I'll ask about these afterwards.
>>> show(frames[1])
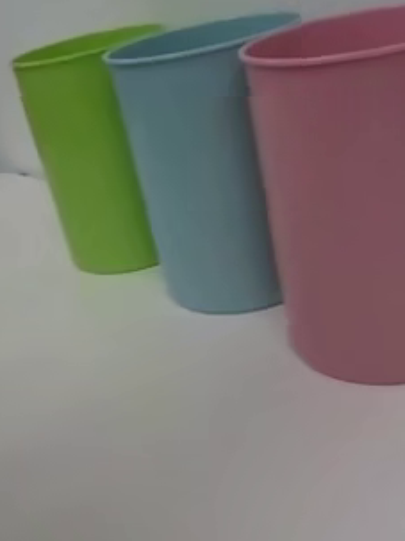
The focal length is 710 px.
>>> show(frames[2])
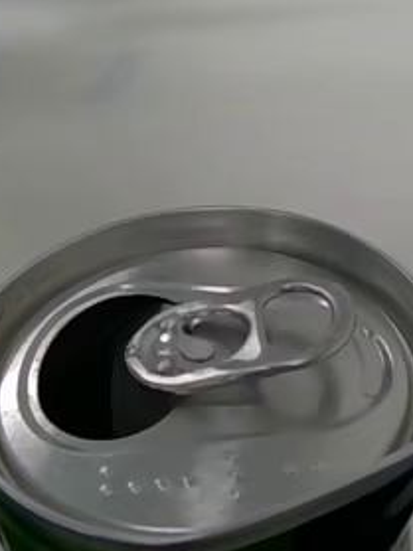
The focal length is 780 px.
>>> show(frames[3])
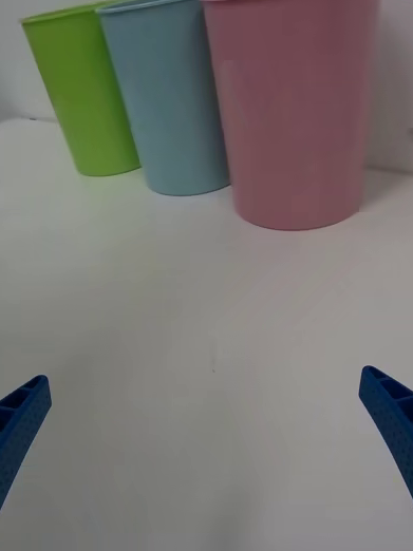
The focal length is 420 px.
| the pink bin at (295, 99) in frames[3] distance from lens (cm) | 35.8 |
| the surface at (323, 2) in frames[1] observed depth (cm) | 61.4 |
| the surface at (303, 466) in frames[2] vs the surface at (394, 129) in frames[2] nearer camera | surface at (303, 466) in frames[2] |
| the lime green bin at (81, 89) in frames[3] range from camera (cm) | 55.8 |
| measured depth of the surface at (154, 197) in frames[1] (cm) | 60.2 |
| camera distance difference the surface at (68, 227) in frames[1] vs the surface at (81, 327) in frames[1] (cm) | 10.2 |
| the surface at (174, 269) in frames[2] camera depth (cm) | 10.2 |
